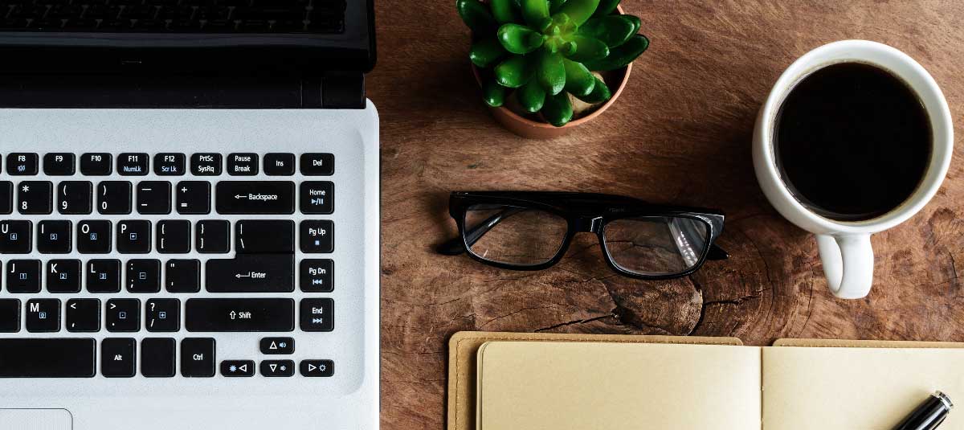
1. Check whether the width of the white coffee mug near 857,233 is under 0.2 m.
yes
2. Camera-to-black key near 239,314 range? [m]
0.397 m, roughly.
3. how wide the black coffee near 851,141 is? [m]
Maybe 0.073 m.
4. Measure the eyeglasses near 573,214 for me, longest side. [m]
0.135 m, roughly.
